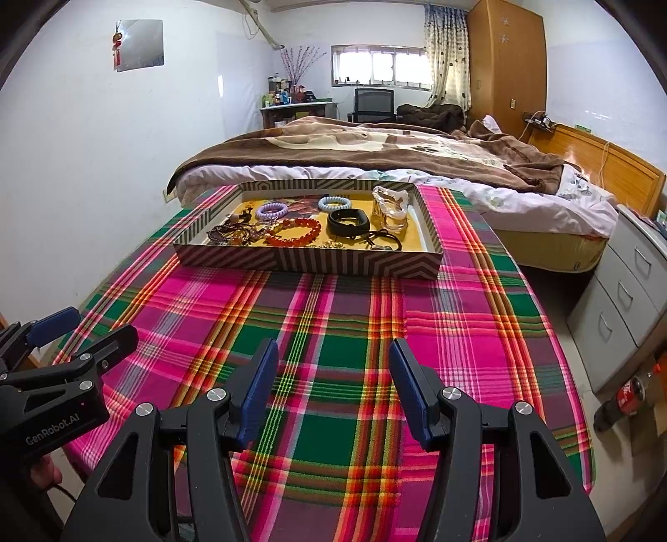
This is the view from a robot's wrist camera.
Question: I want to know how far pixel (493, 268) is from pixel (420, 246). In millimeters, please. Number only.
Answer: 102

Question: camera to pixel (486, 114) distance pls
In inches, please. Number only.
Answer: 62.3

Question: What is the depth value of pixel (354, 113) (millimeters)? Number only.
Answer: 2379

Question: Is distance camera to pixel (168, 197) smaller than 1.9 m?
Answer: Yes.

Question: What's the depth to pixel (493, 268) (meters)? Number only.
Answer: 0.278

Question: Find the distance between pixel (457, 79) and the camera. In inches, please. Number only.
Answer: 72.8

